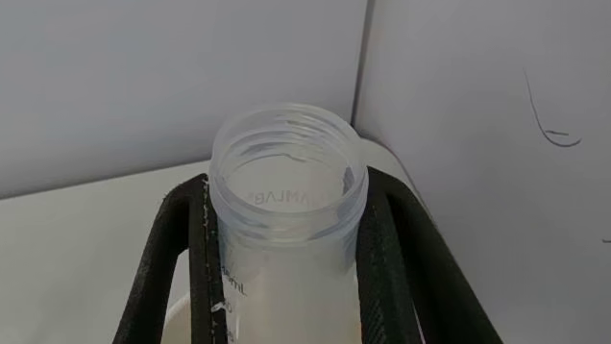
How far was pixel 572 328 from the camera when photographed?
8.42 inches

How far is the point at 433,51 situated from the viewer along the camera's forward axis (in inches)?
10.65

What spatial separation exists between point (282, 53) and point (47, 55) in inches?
4.43

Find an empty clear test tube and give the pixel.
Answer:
(288,291)

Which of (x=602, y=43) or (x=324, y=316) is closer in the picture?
(x=324, y=316)

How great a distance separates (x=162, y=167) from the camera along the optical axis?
34.1 cm

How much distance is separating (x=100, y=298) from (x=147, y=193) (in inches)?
2.52

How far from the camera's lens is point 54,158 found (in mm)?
314

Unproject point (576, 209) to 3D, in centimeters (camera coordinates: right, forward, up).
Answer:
(8.2, 20.1, -1.2)

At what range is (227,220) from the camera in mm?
112

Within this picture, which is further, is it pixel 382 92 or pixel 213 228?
pixel 382 92

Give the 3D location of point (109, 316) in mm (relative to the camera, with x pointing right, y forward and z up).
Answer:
(-86, 262, -63)

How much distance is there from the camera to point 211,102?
32.3 cm

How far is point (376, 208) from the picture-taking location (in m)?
0.116

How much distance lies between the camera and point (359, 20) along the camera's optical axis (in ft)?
1.045

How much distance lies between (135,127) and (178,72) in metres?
0.038

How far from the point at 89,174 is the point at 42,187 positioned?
26mm
